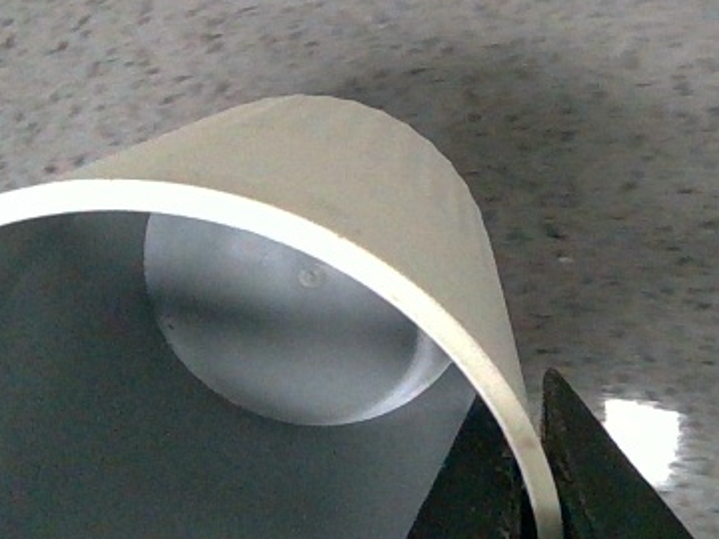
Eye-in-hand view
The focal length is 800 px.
Prompt: Looking at this photo, is the spot at pixel [716, 112] or the spot at pixel [220, 506] farther from where the picture was taken?
Response: spot at pixel [716, 112]

Prompt: Find the distance between the spot at pixel [24, 2] and the camera. In cm, please. Leave out the unit.
Response: 22.1

Prompt: Can you tell how much farther the camera is from the spot at pixel [596, 366] than from the spot at pixel [2, 338]? In cm, please. Leave out the unit.
Response: 7.7

Prompt: What's the front-to-back distance from the spot at pixel [568, 416] to the spot at pixel [194, 56], relative to the camera? In cm, please. Leave out the unit.
Response: 12.5

